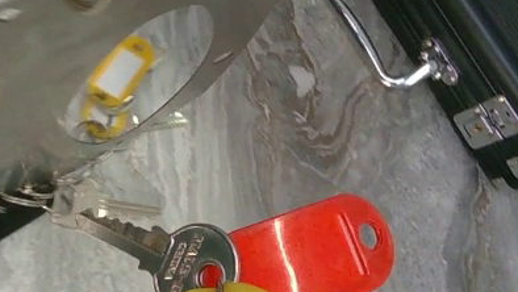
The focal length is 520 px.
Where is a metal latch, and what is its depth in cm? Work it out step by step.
Position in the image: (491, 121)
Edges: (462, 135), (515, 111)
Size in the image = √((515 - 462)² + (135 - 111)²) = 58 px
True size ≈ 3.8 cm
Depth = focal length · true size / size in the image = 520 · 3.8 / 58 = 34.1 cm
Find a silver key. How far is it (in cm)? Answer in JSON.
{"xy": [175, 257], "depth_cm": 10.1}
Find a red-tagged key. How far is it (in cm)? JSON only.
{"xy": [321, 255], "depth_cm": 10.7}
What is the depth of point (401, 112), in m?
0.352
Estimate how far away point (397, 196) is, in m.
0.324
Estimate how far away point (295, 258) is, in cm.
10.5
